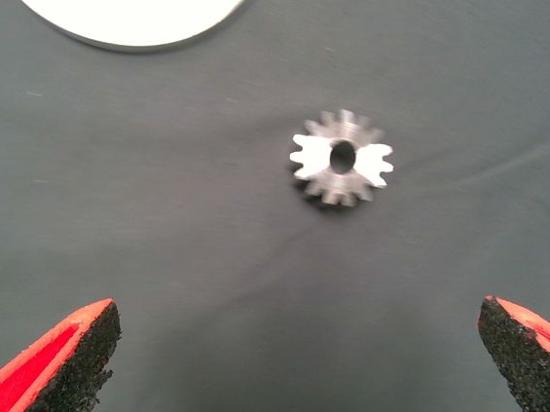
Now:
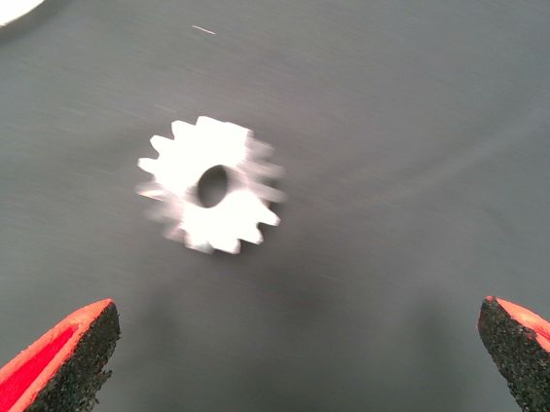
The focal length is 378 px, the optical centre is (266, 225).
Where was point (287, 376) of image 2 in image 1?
[370, 319]
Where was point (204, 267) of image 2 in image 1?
[315, 223]
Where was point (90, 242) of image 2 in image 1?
[231, 196]
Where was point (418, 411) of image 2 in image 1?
[472, 361]
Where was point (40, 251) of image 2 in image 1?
[193, 200]
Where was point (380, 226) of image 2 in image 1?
[450, 206]
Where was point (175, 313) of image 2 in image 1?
[288, 258]
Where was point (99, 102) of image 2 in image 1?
[249, 95]
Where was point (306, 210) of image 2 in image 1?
[394, 188]
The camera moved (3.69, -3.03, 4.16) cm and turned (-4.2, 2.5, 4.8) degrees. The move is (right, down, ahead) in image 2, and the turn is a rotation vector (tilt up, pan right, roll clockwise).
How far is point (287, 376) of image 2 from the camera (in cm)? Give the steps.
Same point in image 1: (370, 319)
Lens distortion: small
Corrected for the turn = (370, 319) rotated by (4.2, -2.5, -4.8) degrees = (357, 281)
Disparity in y = 281 − 376 = -95 px
Pixels from centre = 281 − 225 = 56 px
Depth = (focal length × move down − pixels from centre × move ahead) / disparity = (378 × (-3.03) − 56 × 4.16) / (-95) = (-1145.34 − 232.96) / (-95) = -1378.3 / (-95) = 14.5 cm
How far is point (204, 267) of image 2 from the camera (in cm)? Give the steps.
Same point in image 1: (315, 223)
Lens distortion: small
Corrected for the turn = (315, 223) rotated by (4.2, -2.5, -4.8) degrees = (297, 192)
Disparity in x = 297 − 204 = 93 px
Pixels from centre = 297 − 266 = 31 px
Depth = (focal length × move right − pixels from centre × move ahead) / disparity = (378 × 3.69 − 31 × 4.16) / 93 = (1394.82 − 128.96) / 93 = 1265.86 / 93 = 13.6 cm
